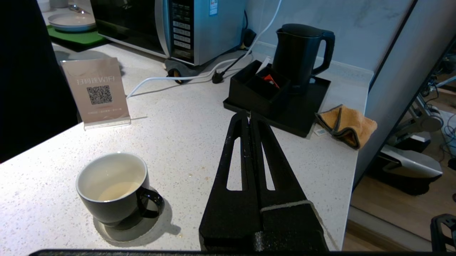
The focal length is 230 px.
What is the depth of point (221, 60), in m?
0.877
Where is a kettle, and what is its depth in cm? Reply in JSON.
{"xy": [300, 36], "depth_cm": 61.9}
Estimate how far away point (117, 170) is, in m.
0.341
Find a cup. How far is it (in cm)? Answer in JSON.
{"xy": [122, 203], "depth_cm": 29.4}
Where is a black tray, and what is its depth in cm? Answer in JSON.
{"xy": [293, 120], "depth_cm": 62.0}
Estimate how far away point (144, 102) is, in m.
0.621
